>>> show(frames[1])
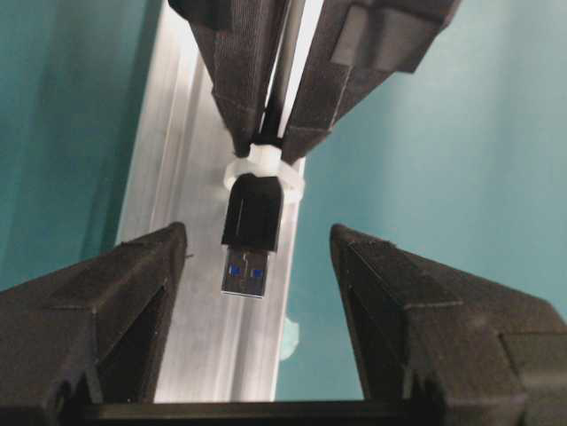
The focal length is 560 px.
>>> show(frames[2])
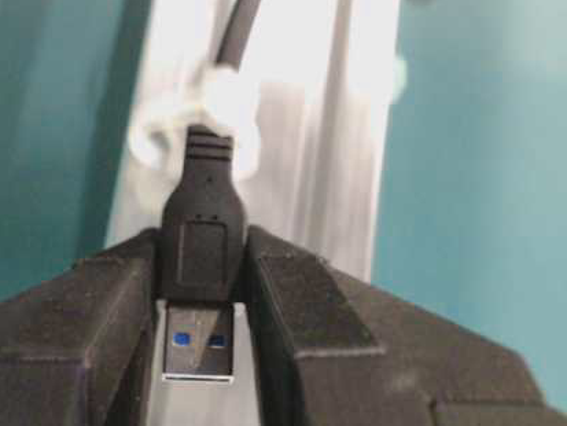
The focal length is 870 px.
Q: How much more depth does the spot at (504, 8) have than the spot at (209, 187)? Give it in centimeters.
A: 9
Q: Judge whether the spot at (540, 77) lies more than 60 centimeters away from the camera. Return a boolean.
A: false
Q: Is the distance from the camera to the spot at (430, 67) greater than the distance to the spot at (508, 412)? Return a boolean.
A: true
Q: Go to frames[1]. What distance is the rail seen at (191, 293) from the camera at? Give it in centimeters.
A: 19
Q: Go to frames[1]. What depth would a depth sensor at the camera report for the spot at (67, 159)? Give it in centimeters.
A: 21
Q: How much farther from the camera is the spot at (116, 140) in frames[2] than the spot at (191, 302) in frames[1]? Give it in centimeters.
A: 3
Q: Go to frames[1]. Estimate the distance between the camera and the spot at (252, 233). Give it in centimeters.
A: 14
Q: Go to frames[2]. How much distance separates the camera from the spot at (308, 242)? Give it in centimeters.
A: 20
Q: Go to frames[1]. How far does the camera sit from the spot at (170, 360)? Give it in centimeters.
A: 19
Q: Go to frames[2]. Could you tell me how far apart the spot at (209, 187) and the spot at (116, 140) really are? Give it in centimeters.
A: 7
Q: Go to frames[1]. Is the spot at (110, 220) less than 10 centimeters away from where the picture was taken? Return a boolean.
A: false
